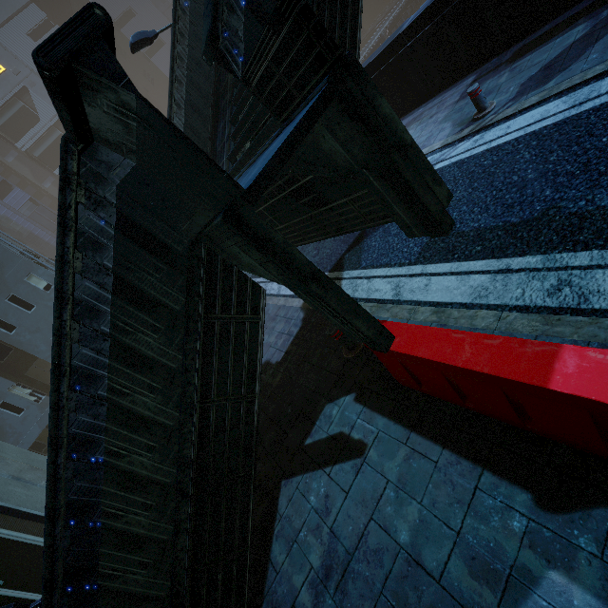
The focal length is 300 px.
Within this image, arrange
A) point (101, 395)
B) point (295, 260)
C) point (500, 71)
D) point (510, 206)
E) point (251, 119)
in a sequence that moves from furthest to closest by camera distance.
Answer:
point (500, 71) → point (510, 206) → point (251, 119) → point (101, 395) → point (295, 260)

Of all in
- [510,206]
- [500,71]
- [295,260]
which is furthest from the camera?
[500,71]

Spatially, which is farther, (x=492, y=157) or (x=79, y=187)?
(x=492, y=157)

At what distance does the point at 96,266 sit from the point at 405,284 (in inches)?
174

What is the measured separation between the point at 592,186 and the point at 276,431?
18.6ft

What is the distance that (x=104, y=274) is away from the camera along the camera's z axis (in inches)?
89.6

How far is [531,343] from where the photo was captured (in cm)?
222

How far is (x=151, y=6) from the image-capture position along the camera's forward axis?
58.3 meters

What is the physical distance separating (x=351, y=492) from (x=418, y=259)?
148 inches

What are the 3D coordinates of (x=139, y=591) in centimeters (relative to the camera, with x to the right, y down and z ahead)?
(-138, 240, 254)

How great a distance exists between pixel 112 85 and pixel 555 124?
616 cm

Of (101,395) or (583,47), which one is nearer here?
(101,395)

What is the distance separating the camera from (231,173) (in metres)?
4.61

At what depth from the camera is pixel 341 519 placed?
3504mm

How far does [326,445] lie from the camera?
14.2ft

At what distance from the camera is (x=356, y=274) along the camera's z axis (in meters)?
6.62

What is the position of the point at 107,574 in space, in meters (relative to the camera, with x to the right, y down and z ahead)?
(-1.56, 2.15, 2.42)

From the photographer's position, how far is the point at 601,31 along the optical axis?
5301 millimetres

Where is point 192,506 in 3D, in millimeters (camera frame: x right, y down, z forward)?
(-963, 1750, 2623)

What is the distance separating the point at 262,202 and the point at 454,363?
3393 millimetres

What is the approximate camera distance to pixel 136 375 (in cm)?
245

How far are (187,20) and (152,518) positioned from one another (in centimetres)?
892

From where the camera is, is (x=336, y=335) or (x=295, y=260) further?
(x=336, y=335)
